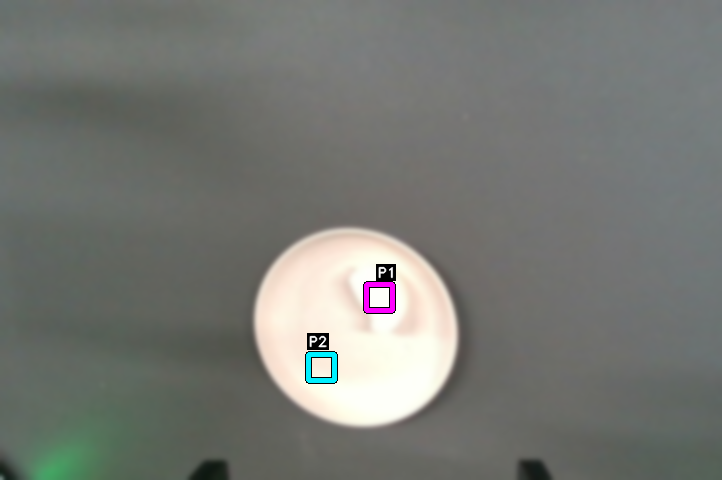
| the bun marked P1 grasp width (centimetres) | 4.5 |
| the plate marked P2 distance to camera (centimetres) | 50.1 |
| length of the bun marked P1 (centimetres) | 6.3 |
